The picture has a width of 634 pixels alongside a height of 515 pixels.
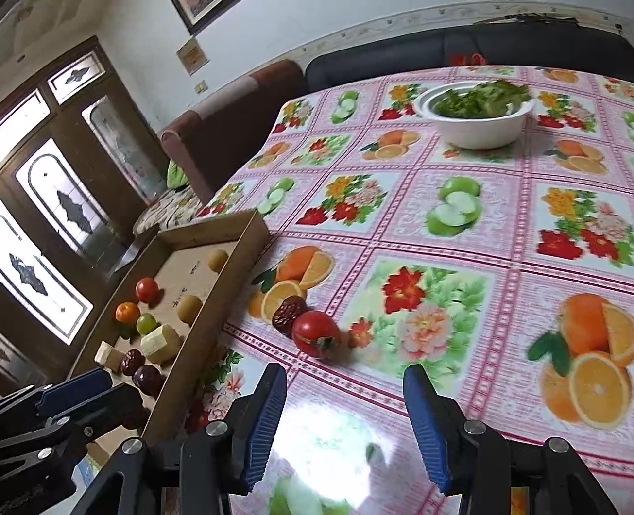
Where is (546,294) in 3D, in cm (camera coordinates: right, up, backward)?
(15.0, -2.0, -15.4)

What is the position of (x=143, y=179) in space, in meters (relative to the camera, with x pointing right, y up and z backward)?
(-1.948, 0.918, -2.879)

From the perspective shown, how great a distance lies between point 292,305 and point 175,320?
0.158 meters

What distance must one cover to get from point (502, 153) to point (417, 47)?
126.2 cm

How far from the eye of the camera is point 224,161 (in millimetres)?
1429

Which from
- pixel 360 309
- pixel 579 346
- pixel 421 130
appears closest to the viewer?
pixel 579 346

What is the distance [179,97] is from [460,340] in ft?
10.372

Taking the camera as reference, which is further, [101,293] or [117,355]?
[101,293]

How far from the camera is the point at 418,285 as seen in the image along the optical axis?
20.8 centimetres

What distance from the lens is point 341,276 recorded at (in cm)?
24.7

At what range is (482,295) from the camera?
0.582 feet

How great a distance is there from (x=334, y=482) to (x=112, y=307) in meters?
0.359

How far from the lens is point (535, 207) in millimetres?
206

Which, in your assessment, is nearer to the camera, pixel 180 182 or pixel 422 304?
pixel 422 304

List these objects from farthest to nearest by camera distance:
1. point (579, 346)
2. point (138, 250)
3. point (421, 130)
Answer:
point (138, 250) → point (421, 130) → point (579, 346)

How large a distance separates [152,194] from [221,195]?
10.138ft

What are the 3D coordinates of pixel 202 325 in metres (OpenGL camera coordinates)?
(-0.097, -0.054, -0.234)

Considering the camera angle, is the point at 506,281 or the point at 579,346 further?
the point at 506,281

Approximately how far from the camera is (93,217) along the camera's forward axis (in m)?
2.432

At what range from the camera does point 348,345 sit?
0.197 m

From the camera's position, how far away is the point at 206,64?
1998 mm

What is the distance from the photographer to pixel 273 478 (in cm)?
14.5

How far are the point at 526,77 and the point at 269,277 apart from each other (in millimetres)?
485
